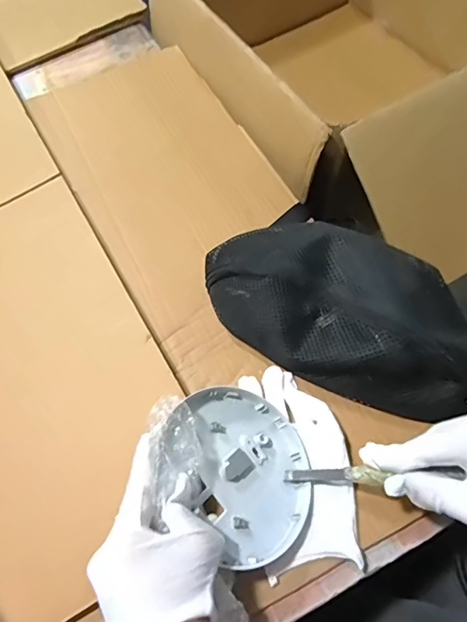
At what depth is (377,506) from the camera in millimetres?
376

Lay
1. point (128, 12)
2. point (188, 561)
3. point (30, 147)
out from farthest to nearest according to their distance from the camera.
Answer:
point (128, 12)
point (30, 147)
point (188, 561)

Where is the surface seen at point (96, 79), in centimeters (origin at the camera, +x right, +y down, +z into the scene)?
(-19.7, -33.2, 64.0)

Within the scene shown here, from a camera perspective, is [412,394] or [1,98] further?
[1,98]

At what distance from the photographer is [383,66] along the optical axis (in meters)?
0.890

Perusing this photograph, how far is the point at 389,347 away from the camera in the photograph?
1.232 feet

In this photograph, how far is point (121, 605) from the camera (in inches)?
10.75

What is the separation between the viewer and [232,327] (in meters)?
0.446

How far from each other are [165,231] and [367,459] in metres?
0.326

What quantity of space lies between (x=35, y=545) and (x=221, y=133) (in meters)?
0.499

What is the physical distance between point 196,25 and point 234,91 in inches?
4.39

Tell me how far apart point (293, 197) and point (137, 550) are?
0.408 meters

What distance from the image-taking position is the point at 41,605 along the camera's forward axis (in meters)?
0.354

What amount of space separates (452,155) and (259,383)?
1.640ft

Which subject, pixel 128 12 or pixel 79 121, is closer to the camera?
pixel 79 121

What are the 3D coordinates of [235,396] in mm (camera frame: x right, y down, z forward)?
(1, 76, 396)

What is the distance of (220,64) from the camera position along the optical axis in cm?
59.6

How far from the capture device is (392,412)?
1.340 feet

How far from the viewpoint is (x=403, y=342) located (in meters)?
0.370

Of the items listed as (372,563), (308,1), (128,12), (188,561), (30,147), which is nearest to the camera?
(188,561)

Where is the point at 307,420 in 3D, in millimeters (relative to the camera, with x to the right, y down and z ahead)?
(65, 98, 401)

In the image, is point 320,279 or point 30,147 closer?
point 320,279

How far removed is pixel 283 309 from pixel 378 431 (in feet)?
0.453
